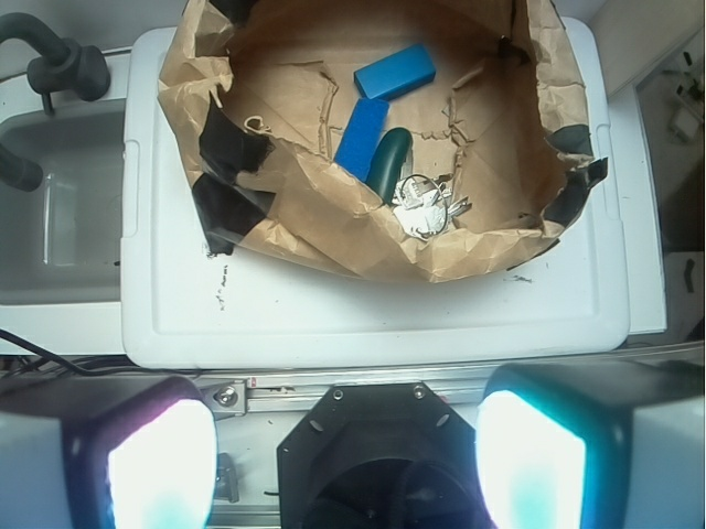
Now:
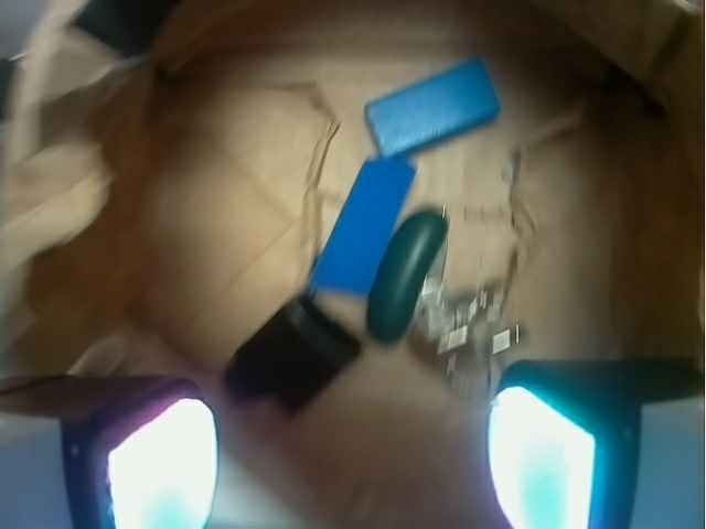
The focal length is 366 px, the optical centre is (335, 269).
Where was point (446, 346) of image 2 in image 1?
[419, 212]
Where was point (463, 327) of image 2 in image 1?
[428, 204]
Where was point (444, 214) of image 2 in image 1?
[408, 133]
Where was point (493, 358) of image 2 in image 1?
[449, 223]
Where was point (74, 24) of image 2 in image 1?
[213, 2]
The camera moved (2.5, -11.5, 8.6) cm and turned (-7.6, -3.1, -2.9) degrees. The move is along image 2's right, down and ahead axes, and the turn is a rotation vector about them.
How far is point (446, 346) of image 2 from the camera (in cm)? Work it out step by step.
Same point in image 1: (419, 212)
Lens distortion: small
With the camera's turn undone = (419, 212) rotated by (7.6, 3.1, 2.9) degrees = (447, 165)
Parallax in y = 165 − 346 = -181 px
Pixels from centre = 165 − 269 = -104 px
Depth = (focal length × move down − pixels from centre × move ahead) / parallax = (366 × (-11.5) − (-104) × 8.6) / (-181) = (-4209 − (-894.4)) / (-181) = -3314.6 / (-181) = 18.3 cm
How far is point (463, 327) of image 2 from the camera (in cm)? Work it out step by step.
Same point in image 1: (428, 204)
Lens distortion: small
With the camera's turn undone = (428, 204) rotated by (7.6, 3.1, 2.9) degrees = (457, 157)
Parallax in y = 157 − 327 = -170 px
Pixels from centre = 157 − 269 = -112 px
Depth = (focal length × move down − pixels from centre × move ahead) / parallax = (366 × (-11.5) − (-112) × 8.6) / (-170) = (-4209 − (-963.2)) / (-170) = -3245.8 / (-170) = 19.1 cm
